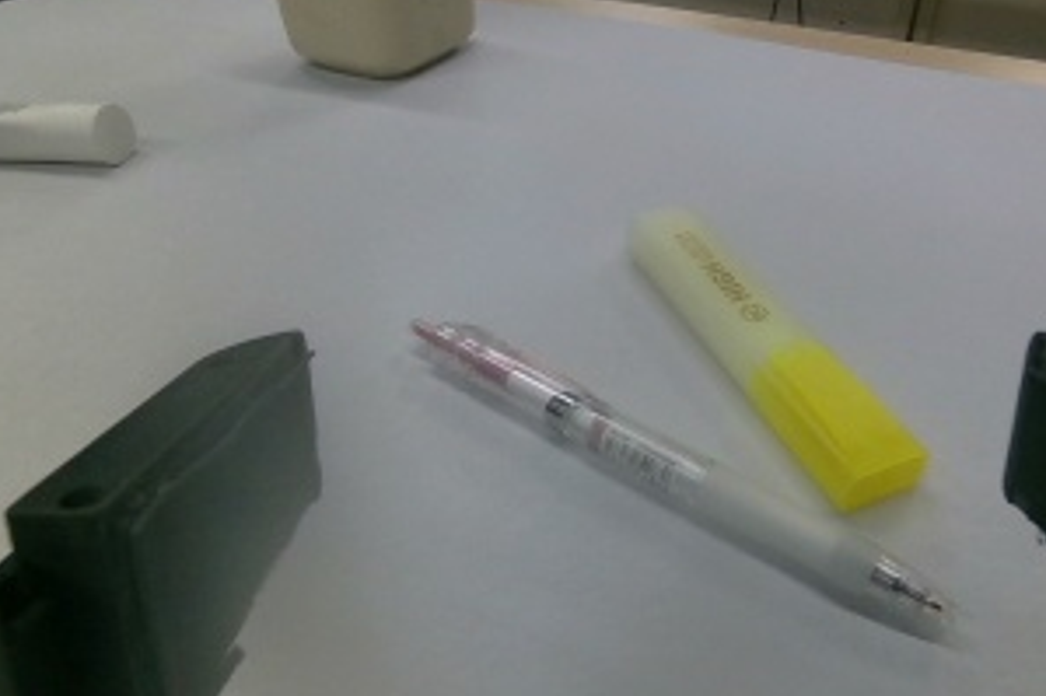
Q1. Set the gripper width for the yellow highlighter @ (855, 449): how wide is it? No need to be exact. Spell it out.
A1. two centimetres

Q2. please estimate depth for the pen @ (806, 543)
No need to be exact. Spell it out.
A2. sixteen centimetres

